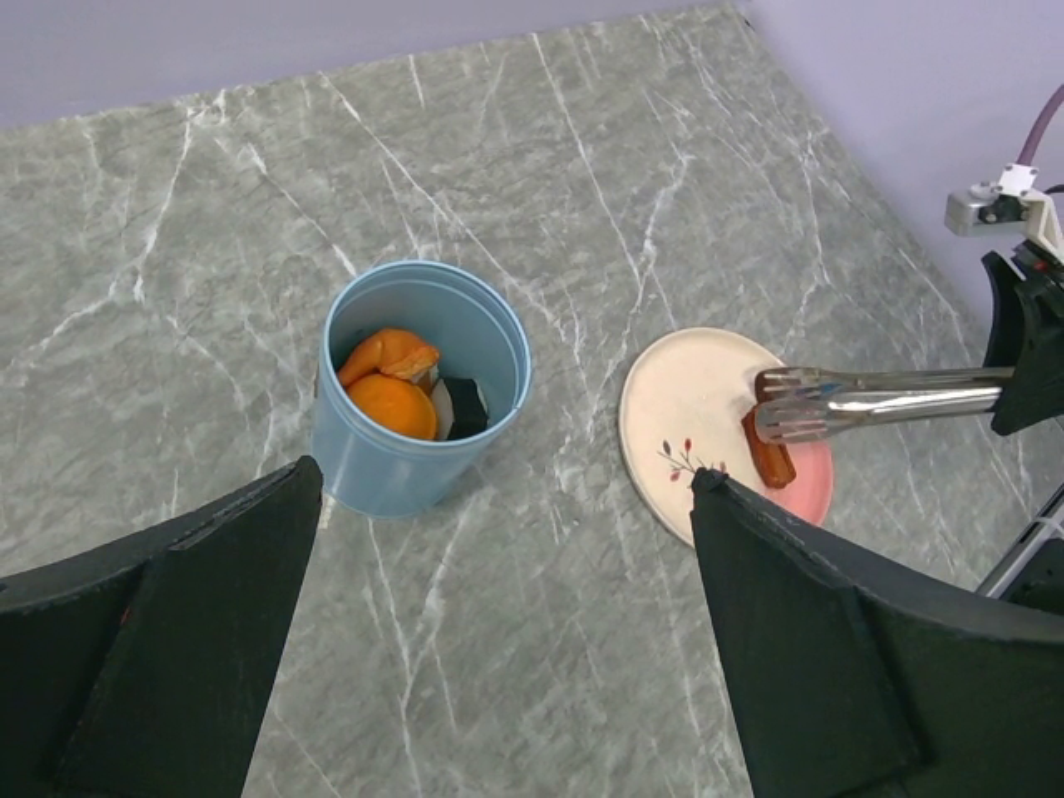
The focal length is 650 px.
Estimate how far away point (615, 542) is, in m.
0.494
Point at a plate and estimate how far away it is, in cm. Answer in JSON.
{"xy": [689, 386], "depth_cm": 56.4}
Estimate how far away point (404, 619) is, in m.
0.424
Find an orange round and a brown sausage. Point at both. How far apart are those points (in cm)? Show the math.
Orange round: pixel (389, 399), depth ≈ 36.5 cm
Brown sausage: pixel (773, 464), depth ≈ 54.5 cm
Offset across the image ≈ 28.8 cm
Depth offset = 54.5 - 36.5 = 18.0 cm
Straight-line distance = sqrt(offset across the image^2 + depth offset^2) = sqrt(28.8^2 + 18.0^2) = 34.0 cm
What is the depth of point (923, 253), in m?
0.771
